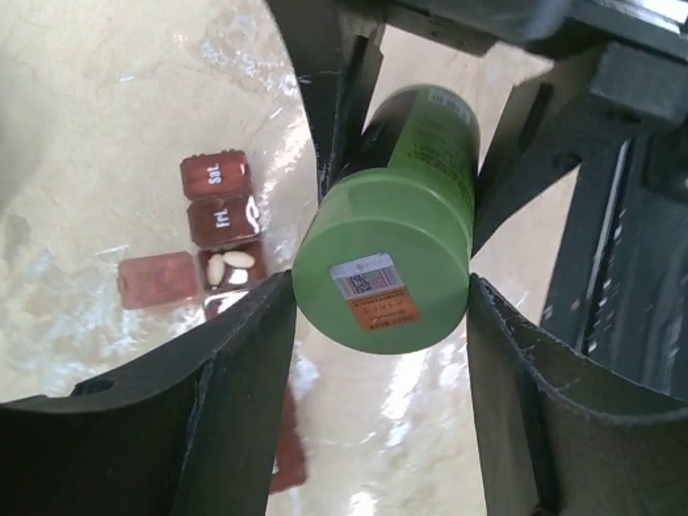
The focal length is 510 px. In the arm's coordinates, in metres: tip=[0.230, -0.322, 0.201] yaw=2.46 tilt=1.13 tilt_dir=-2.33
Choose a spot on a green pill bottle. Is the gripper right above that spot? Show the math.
Green pill bottle: pixel (381, 269)
Spot straight below the gripper: (380, 289)
Offset right in the picture ~ -0.002 m
Offset up in the picture ~ 0.004 m
Picture right, in the arm's axes = (cos(yaw), sin(yaw)) = (cos(2.46), sin(2.46)) = (-0.777, 0.630)
Picture up, in the arm's axes = (-sin(yaw), cos(yaw)) = (-0.630, -0.777)
Move = offset right * picture right + offset up * picture up = -0.002 * (-0.777, 0.630) + 0.004 * (-0.630, -0.777) = (-0.001, -0.004) m
New position = tip + move = (0.230, -0.322) + (-0.001, -0.004) = (0.229, -0.326) m
Length of the move = sqrt((-0.001)**2 + (-0.004)**2) = 0.004 m
Lined up (within 0.02 m)? 0.004 < 0.02, so yes
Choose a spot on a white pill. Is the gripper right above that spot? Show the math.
White pill: pixel (235, 259)
Spot straight below the gripper: (380, 289)
Offset right in the picture ~ -0.067 m
Offset up in the picture ~ 0.038 m
Picture right, in the arm's axes = (cos(yaw), sin(yaw)) = (cos(2.46), sin(2.46)) = (-0.777, 0.630)
Picture up, in the arm's axes = (-sin(yaw), cos(yaw)) = (-0.630, -0.777)
Move = offset right * picture right + offset up * picture up = -0.067 * (-0.777, 0.630) + 0.038 * (-0.630, -0.777) = (0.028, -0.072) m
New position = tip + move = (0.230, -0.322) + (0.028, -0.072) = (0.258, -0.394) m
Length of the move = sqrt(0.028**2 + (-0.072)**2) = 0.077 m
Lined up (within 0.02 m)? 0.077 >= 0.02, so no
